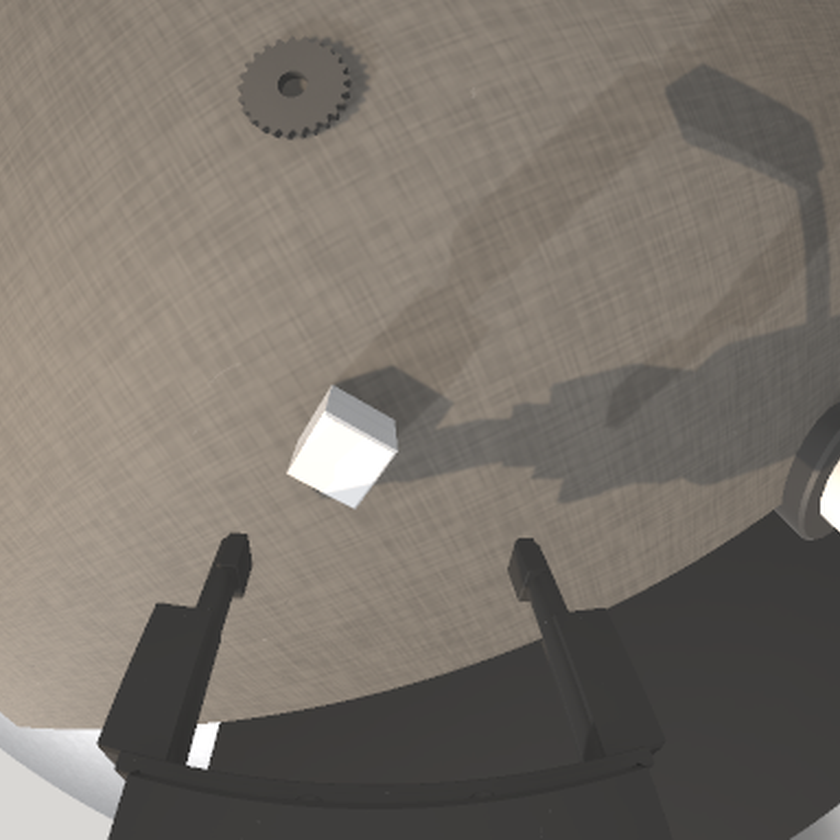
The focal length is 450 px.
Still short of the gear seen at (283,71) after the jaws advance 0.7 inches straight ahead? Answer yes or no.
yes
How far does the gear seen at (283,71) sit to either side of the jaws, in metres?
0.03 metres left
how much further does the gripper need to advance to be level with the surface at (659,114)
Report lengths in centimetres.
4 centimetres
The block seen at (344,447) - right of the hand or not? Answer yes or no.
no
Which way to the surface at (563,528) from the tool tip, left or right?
right
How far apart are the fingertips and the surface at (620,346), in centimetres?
12 centimetres
